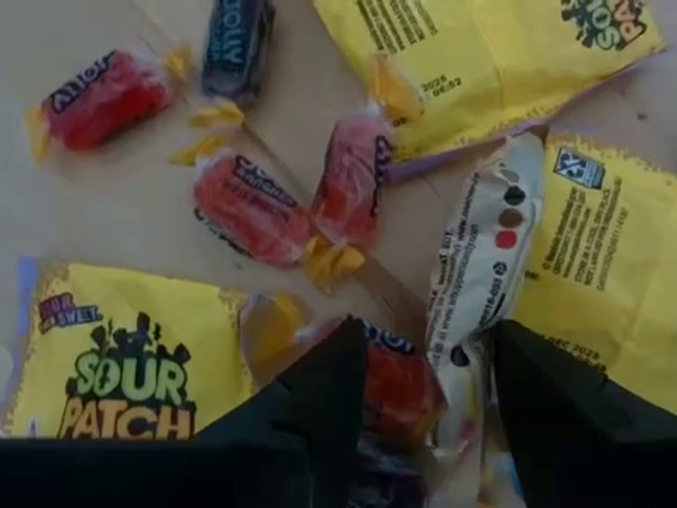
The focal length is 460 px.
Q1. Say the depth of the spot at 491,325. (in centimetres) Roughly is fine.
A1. 10 cm

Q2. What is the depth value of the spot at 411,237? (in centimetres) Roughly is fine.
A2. 12 cm

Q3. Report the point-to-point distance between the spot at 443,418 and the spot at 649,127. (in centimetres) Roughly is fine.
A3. 9 cm

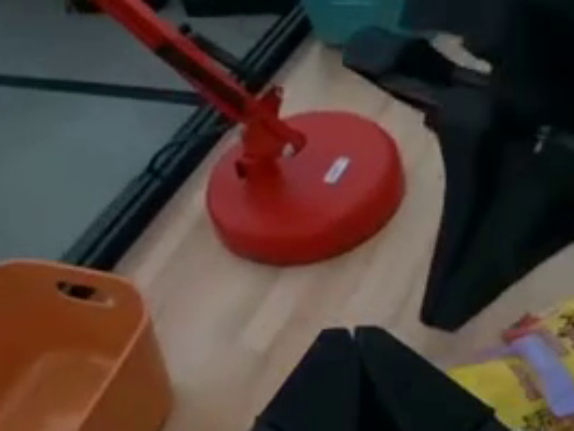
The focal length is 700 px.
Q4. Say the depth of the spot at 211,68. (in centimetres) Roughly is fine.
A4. 46 cm

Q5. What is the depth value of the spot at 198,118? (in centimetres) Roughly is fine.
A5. 63 cm

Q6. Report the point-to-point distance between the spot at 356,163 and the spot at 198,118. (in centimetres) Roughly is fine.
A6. 19 cm

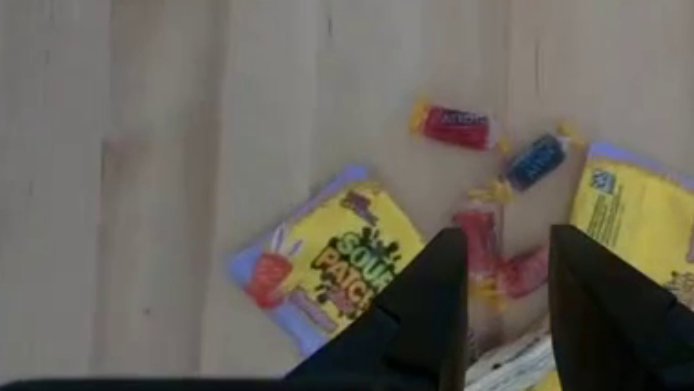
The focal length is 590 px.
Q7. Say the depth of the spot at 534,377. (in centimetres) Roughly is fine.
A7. 27 cm

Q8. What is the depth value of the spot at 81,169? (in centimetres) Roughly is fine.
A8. 28 cm

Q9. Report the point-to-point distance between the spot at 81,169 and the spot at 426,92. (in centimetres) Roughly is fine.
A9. 16 cm

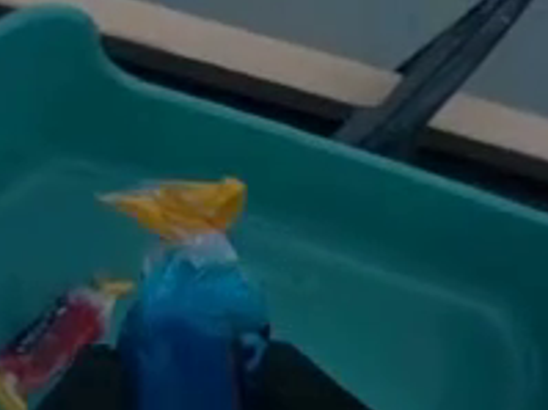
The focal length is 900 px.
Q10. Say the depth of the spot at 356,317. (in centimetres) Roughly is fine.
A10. 28 cm

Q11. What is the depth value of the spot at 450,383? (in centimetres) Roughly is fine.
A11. 29 cm

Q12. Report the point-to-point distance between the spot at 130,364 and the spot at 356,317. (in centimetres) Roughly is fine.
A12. 19 cm

